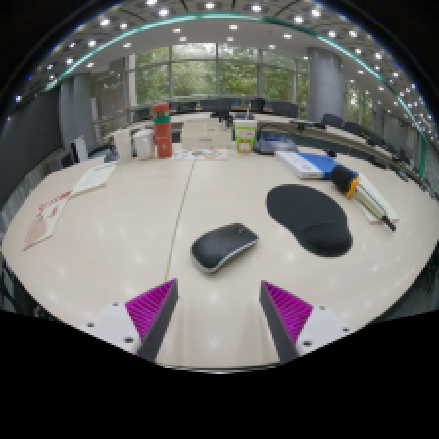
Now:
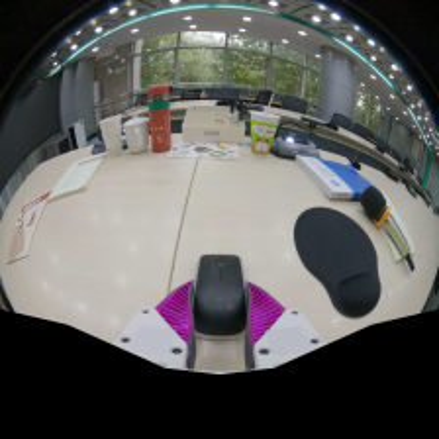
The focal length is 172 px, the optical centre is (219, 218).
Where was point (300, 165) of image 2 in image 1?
[278, 158]
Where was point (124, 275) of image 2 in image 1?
[143, 230]
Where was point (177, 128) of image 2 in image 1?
[177, 139]
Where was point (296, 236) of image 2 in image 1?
[268, 202]
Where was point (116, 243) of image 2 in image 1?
[137, 214]
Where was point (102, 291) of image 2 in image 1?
[126, 241]
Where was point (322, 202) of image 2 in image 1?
[293, 181]
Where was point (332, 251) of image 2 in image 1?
[297, 211]
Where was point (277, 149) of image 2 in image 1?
[259, 148]
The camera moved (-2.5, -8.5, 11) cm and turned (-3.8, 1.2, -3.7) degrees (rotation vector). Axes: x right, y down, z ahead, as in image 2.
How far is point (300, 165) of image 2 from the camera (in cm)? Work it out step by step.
In image 1: (278, 158)
Lens distortion: too large to triangulate
Depth ≈ 47.6 cm
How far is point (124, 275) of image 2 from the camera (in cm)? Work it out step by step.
In image 1: (143, 230)
Lens distortion: too large to triangulate
Depth ≈ 20.0 cm
